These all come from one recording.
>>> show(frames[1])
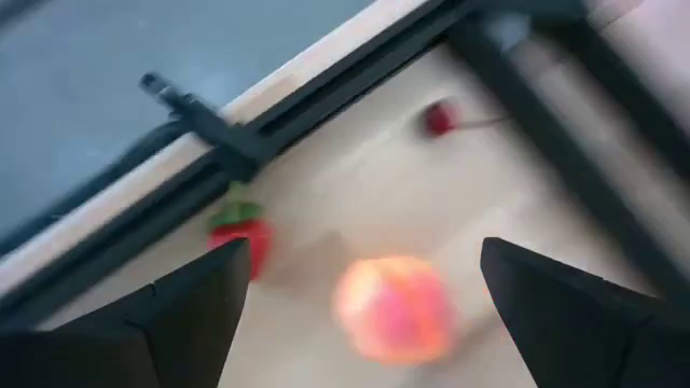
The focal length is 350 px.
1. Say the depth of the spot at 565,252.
19.7 cm
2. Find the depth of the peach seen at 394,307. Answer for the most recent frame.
15.3 cm
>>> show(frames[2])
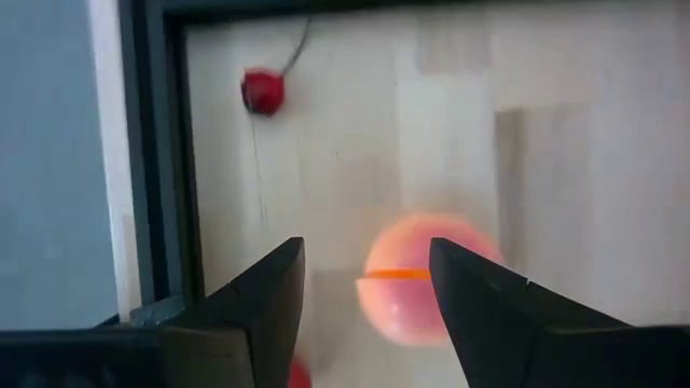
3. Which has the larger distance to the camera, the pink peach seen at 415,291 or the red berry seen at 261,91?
the red berry
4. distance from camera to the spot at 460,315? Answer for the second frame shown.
8.7 cm
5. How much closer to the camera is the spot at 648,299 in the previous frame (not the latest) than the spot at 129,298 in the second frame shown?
10.3 cm
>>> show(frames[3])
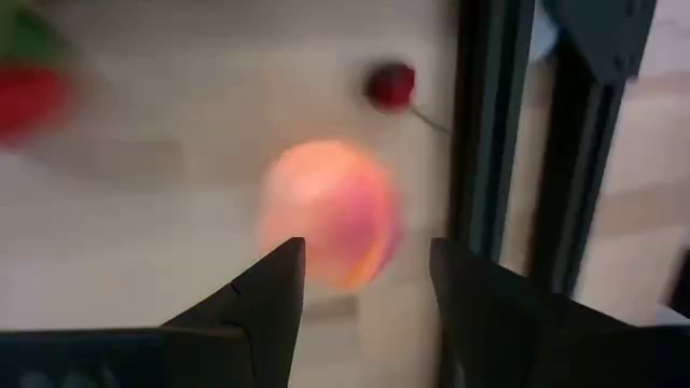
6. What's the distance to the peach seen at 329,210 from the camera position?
15.0 cm
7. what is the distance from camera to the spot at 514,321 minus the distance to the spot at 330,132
-8.0 cm
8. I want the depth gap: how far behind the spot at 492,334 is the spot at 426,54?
7.1 cm
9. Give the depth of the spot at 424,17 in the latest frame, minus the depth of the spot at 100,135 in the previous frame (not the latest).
-2.9 cm
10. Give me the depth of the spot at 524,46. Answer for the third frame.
13.4 cm
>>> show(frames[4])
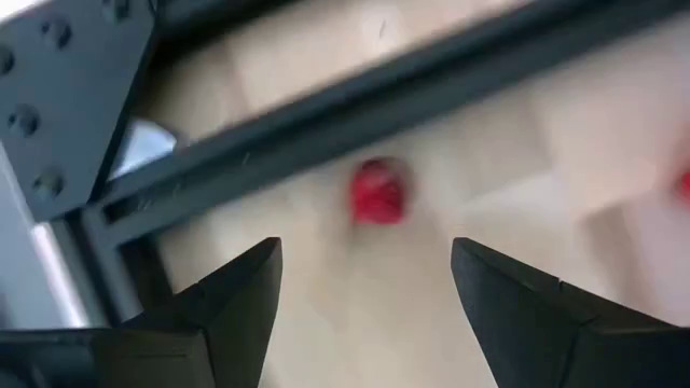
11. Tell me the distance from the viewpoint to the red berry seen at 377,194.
11.5 cm
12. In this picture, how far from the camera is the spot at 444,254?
11.9 cm
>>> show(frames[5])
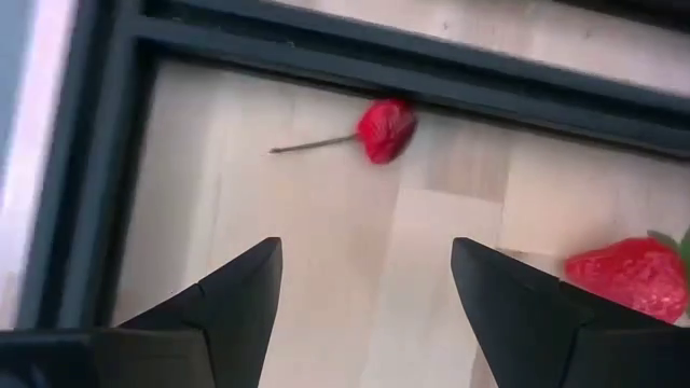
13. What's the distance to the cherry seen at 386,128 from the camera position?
12.3 cm
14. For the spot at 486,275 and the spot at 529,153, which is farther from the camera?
the spot at 529,153
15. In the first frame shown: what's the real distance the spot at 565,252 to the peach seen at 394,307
11.4 cm
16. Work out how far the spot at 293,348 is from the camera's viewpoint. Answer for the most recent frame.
13.4 cm
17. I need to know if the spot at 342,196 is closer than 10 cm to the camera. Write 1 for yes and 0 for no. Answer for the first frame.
0
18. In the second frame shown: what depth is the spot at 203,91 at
16.4 cm
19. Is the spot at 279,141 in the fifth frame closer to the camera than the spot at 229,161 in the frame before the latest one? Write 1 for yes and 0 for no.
0
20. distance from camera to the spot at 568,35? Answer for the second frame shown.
15.7 cm
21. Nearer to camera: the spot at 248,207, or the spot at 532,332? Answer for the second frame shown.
the spot at 532,332
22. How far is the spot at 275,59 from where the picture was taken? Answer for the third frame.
13.0 cm
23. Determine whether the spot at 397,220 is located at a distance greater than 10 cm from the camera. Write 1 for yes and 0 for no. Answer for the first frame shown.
1
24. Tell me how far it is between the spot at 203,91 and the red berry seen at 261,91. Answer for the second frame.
3.6 cm
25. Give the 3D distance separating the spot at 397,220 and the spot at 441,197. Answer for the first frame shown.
2.9 cm
